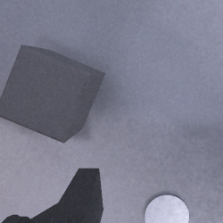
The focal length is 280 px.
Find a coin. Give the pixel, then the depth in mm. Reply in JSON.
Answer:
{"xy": [167, 216], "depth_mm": 161}

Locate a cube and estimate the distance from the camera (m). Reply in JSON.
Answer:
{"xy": [49, 93], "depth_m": 0.129}

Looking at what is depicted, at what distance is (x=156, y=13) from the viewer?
14.7cm

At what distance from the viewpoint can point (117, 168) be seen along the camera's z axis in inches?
6.43

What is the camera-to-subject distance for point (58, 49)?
0.159 m

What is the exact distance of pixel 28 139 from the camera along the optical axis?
16.9 cm
